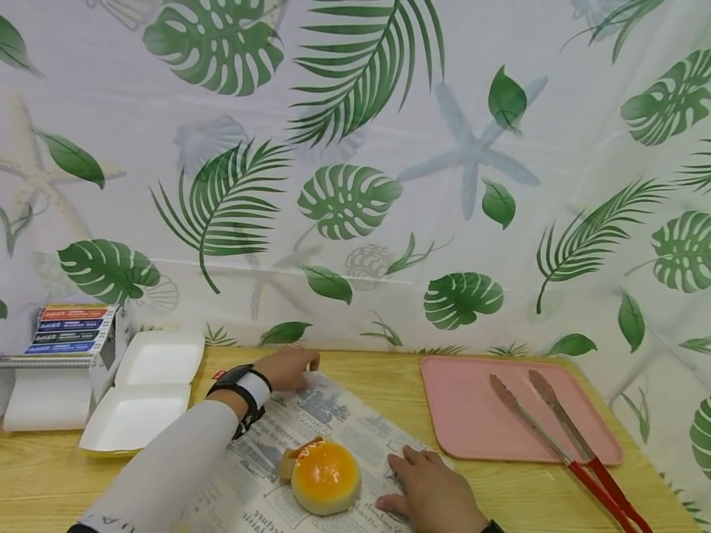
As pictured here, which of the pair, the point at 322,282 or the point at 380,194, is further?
the point at 322,282

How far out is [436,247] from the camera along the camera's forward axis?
24.06 inches

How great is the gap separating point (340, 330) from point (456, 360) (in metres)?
0.24

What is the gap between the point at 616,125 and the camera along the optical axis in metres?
0.50

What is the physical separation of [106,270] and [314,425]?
43.6cm

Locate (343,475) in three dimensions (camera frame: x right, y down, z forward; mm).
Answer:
(-16, 306, 505)

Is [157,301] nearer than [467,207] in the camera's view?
No

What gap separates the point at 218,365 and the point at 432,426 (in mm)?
395

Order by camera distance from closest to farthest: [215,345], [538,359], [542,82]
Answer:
[542,82] < [215,345] < [538,359]

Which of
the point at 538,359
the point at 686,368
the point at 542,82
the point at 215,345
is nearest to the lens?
the point at 542,82

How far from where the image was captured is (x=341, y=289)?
656mm

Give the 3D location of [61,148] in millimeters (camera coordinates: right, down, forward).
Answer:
(-381, -170, 497)

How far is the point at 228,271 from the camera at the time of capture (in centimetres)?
63.0

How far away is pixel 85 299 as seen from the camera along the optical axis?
0.64m

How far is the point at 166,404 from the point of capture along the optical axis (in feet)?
1.93

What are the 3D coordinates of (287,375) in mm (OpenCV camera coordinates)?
(-98, 173, 550)

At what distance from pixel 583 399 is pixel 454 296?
0.32m

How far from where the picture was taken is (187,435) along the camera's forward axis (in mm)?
370

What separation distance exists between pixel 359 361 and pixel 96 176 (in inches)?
21.30

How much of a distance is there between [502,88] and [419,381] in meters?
0.54

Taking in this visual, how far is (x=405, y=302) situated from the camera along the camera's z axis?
679 millimetres

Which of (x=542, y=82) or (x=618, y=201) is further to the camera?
(x=618, y=201)

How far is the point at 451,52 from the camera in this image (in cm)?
44.9
